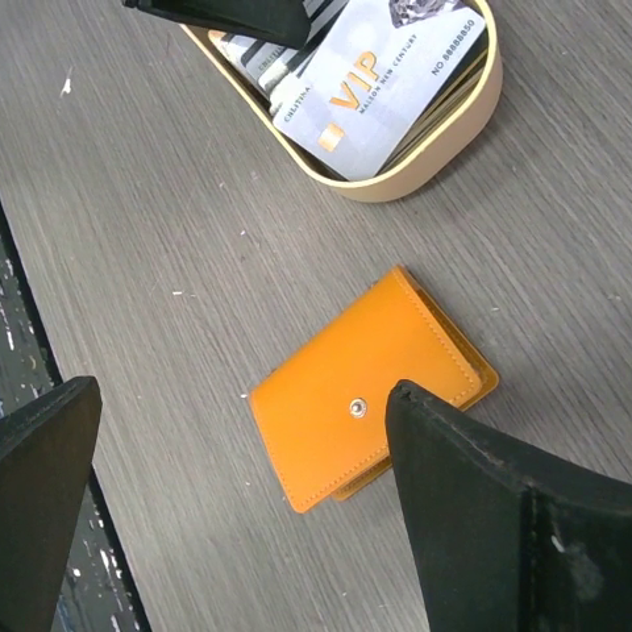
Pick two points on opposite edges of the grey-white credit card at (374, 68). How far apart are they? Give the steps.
Actual size ≈ 5.5 cm
Endpoints: (327, 34), (426, 107)
Size in pixels = √((426 - 327)² + (107 - 34)²) = 123 px
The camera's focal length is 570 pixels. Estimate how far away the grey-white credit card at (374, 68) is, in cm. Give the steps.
Distance from the camera = focal length × actual size / size in pixels = 570 × 5.5 / 123 = 25.5 cm
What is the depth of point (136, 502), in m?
0.363
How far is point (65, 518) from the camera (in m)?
0.123
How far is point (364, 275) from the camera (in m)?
0.297
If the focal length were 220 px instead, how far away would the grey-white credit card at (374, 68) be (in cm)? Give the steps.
Distance from the camera = focal length × actual size / size in pixels = 220 × 5.5 / 123 = 9.8 cm
